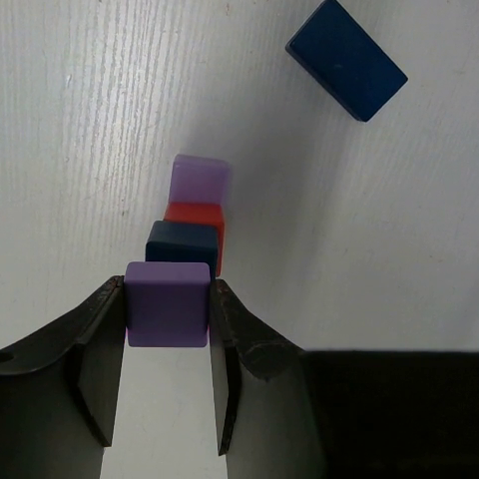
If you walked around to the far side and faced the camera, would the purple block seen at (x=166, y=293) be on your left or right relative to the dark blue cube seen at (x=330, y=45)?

Right

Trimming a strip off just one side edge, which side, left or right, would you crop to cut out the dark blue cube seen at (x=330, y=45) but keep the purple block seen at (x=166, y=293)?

Right

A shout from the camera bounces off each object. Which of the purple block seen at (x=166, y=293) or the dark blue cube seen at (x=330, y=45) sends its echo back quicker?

The purple block

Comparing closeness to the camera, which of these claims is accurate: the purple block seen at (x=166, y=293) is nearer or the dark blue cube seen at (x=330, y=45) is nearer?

The purple block is nearer

